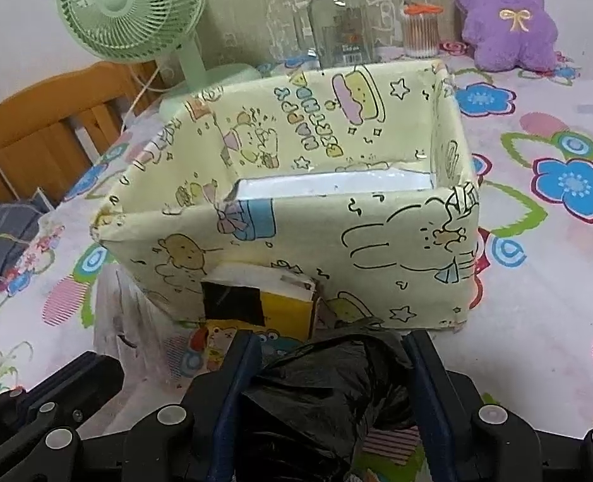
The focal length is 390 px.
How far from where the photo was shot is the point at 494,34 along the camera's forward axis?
39.9 centimetres

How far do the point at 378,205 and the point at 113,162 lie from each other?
18.69 inches

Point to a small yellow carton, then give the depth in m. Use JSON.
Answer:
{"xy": [265, 302], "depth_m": 0.162}

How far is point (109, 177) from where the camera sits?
0.470 metres

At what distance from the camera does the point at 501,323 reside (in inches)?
7.63

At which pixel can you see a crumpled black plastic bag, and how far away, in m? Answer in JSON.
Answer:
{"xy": [328, 410], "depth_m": 0.088}

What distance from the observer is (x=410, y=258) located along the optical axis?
0.162 m

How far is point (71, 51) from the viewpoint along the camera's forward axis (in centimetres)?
66.0

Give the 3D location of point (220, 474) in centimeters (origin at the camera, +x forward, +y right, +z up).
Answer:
(6.7, -1.6, -4.7)

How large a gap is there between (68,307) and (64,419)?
0.222m

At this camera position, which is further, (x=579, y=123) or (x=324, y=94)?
(x=579, y=123)

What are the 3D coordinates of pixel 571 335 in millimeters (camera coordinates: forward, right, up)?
(172, 152, -53)

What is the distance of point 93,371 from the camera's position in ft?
0.473

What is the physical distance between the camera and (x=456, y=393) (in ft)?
0.267

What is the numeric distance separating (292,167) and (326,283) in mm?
155

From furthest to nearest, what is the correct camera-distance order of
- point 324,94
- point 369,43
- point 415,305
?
point 369,43
point 324,94
point 415,305

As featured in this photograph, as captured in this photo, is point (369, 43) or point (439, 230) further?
point (369, 43)

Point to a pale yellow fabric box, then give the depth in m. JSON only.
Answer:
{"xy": [335, 246], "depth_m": 0.163}

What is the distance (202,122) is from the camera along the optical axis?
0.956 ft

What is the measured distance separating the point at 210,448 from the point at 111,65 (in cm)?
77.5

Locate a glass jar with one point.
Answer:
(341, 18)

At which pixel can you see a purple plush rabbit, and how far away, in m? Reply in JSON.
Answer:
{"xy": [505, 6], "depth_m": 0.380}
